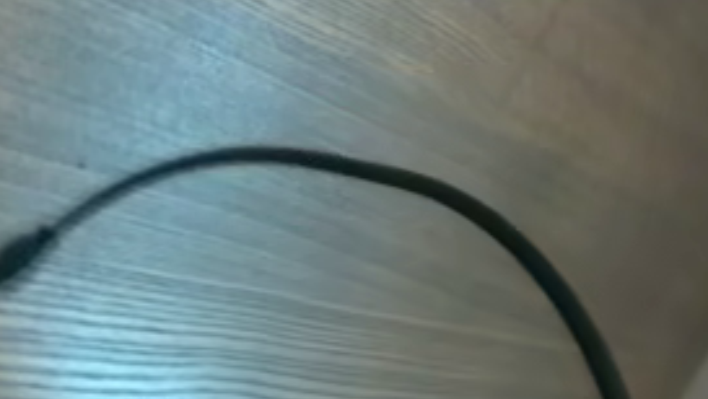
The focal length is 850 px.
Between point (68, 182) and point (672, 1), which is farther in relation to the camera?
point (672, 1)

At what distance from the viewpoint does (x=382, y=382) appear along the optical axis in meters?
0.53

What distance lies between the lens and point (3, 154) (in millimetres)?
294

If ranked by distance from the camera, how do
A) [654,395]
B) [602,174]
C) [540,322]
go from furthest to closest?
[654,395], [540,322], [602,174]

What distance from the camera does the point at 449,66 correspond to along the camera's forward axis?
43.7cm

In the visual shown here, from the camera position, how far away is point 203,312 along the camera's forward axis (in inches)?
15.64

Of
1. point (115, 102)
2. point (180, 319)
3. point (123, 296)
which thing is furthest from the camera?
point (180, 319)

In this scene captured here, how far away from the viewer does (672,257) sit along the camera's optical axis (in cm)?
70.6

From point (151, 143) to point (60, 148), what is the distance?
1.58 inches

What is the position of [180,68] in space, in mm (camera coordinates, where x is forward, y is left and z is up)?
(330, 70, 52)

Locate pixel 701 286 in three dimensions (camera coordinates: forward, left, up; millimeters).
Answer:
(770, -283, -73)

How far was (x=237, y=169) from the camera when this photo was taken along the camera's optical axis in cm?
37.4

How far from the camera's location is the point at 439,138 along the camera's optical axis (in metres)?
0.46

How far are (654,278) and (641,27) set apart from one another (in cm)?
24.3

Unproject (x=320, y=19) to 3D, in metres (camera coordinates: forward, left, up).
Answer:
(0.368, 0.016, 0.078)

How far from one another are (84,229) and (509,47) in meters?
0.25

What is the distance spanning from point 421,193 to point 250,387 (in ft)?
0.45

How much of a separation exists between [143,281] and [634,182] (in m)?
0.38

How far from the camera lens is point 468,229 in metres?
0.51

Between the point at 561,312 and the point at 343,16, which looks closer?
the point at 343,16

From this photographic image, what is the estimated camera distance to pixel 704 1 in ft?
1.86

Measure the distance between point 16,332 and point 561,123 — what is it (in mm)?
336

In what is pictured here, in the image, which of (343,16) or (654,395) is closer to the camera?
(343,16)
